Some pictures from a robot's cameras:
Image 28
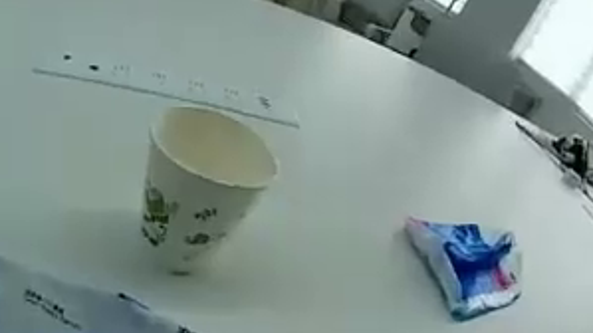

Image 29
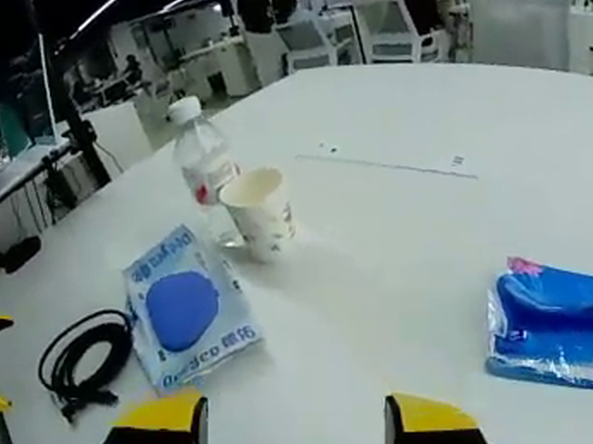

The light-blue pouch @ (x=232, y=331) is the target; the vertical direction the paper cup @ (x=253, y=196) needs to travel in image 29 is down.
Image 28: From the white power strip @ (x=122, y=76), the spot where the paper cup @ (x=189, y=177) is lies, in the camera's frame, 4.6 inches right, 4.6 inches down and 7.7 inches back.
